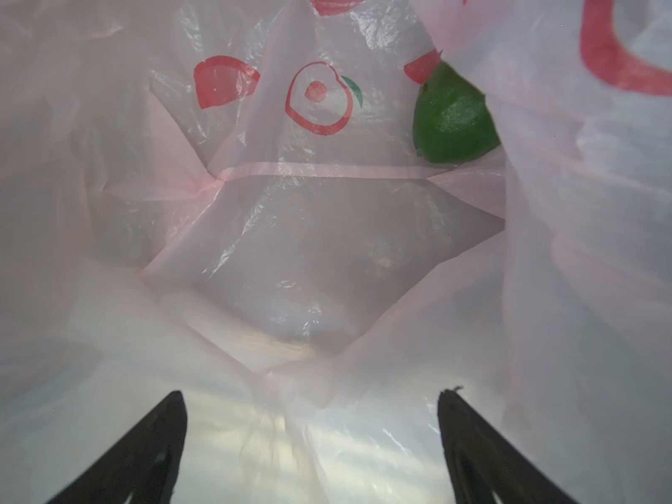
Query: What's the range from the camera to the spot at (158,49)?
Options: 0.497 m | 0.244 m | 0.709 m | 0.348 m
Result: 0.244 m
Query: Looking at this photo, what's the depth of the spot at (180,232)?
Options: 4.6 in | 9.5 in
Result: 9.5 in
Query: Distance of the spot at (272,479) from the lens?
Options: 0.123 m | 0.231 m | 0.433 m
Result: 0.231 m
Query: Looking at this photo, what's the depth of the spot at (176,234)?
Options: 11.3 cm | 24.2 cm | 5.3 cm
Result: 24.2 cm
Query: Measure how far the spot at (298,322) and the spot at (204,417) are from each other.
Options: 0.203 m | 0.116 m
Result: 0.116 m
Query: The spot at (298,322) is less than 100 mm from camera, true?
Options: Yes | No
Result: No
